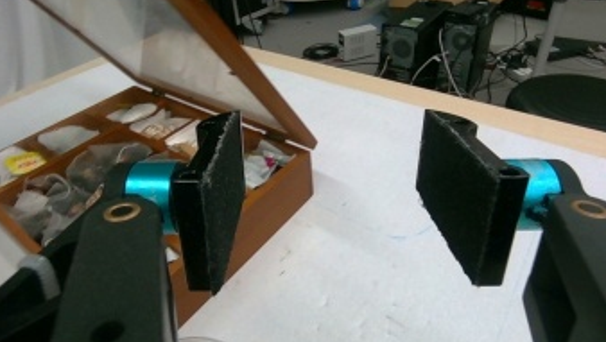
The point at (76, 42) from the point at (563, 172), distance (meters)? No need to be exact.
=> Straight-line distance, the point at (76, 42) to the point at (563, 172): 1.96 meters.
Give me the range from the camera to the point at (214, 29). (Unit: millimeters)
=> The point at (214, 29) appears at a camera distance of 208 millimeters.
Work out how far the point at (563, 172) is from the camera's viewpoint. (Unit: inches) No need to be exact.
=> The camera is separated from the point at (563, 172) by 3 inches.
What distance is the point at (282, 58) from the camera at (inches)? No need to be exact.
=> The distance from the camera to the point at (282, 58) is 25 inches.
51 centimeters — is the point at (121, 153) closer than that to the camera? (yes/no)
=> Yes.
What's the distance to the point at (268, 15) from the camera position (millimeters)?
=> From the viewpoint of this photo, the point at (268, 15) is 2746 millimeters away.
